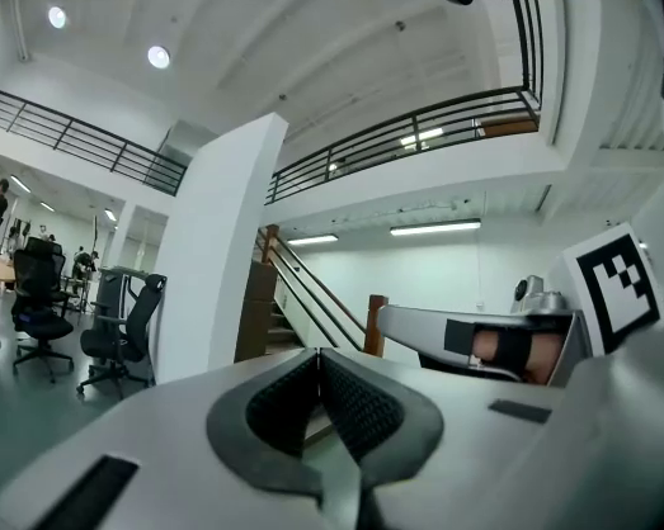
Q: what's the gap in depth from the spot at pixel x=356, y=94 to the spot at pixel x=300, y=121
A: Roughly 1.06 metres
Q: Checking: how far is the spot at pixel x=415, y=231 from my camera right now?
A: Roughly 2.39 metres
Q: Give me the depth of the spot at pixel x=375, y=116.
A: Roughly 4.42 metres
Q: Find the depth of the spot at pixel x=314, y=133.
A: Roughly 5.31 metres
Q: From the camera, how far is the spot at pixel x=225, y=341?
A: Roughly 0.61 metres
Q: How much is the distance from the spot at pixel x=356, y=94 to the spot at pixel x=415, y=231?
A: Roughly 4.23 metres
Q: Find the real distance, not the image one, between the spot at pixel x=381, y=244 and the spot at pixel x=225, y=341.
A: Roughly 3.03 metres
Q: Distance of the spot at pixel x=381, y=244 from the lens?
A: Roughly 3.30 metres
